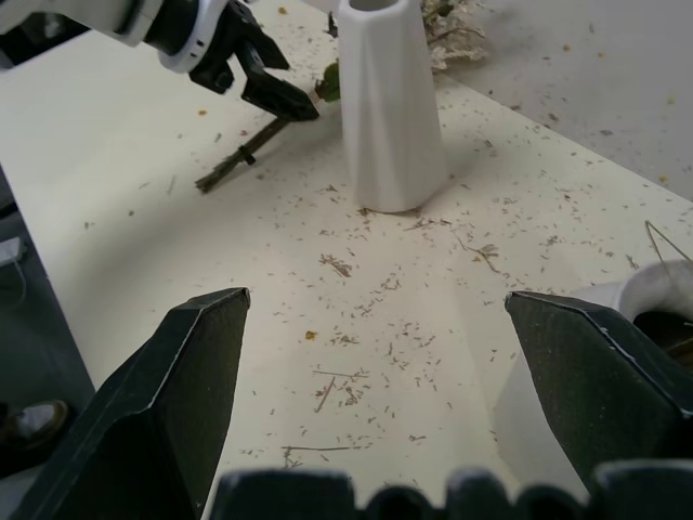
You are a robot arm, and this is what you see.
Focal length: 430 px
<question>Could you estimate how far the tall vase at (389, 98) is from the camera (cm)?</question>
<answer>24.7 centimeters.</answer>
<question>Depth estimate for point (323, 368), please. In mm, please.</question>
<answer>266 millimeters.</answer>
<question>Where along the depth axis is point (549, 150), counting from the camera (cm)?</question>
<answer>33.5 centimeters.</answer>
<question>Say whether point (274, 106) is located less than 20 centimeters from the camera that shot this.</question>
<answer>No.</answer>
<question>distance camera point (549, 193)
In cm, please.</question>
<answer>31.2 centimeters.</answer>
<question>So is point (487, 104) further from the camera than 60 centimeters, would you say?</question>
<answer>No.</answer>
